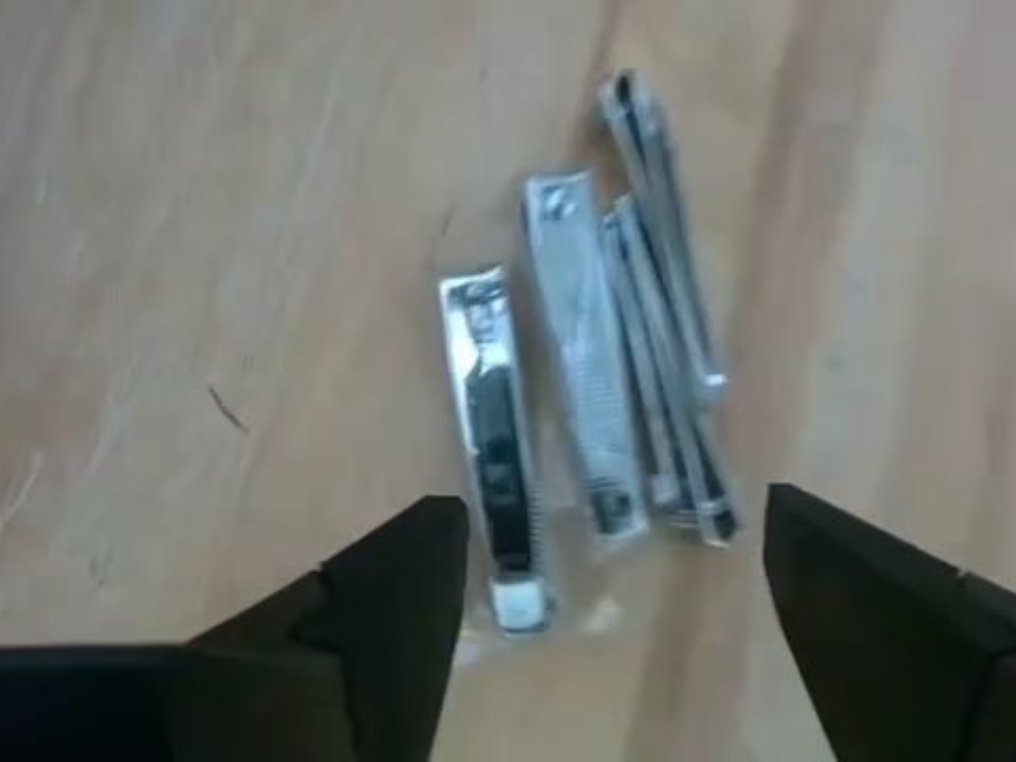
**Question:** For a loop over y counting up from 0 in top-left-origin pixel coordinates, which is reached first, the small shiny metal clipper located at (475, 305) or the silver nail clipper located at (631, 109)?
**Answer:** the silver nail clipper

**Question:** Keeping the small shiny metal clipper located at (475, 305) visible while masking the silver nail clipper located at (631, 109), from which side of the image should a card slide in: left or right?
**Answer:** right

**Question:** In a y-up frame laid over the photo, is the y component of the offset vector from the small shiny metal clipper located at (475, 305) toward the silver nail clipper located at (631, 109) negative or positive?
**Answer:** positive

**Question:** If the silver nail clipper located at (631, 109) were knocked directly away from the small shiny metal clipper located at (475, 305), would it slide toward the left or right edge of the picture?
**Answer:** right

